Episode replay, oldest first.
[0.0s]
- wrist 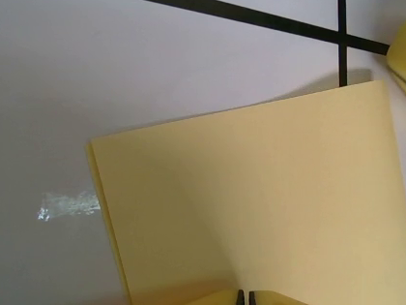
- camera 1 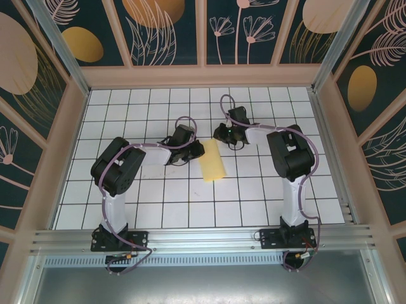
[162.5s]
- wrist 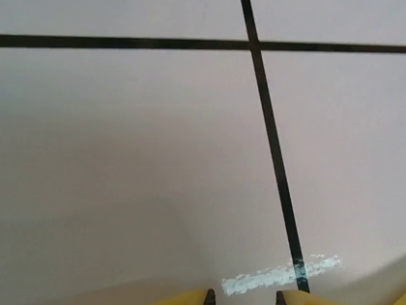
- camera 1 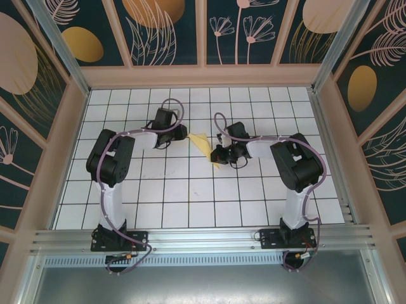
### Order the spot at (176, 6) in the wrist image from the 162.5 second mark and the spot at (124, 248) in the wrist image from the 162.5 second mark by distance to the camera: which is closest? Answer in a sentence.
The spot at (124, 248) in the wrist image from the 162.5 second mark is the nearer one.

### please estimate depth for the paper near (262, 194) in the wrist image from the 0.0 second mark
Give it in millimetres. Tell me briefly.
Approximately 100 mm.

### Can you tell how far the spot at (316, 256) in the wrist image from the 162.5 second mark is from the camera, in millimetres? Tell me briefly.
121 mm, roughly.

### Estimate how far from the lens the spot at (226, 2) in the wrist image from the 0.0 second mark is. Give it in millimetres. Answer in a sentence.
The camera is 96 mm from the spot at (226, 2) in the wrist image from the 0.0 second mark.

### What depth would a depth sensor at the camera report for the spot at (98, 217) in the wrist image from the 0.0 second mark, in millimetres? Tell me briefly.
I'd estimate 79 mm.

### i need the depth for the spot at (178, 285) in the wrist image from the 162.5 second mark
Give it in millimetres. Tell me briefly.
106 mm from the camera.

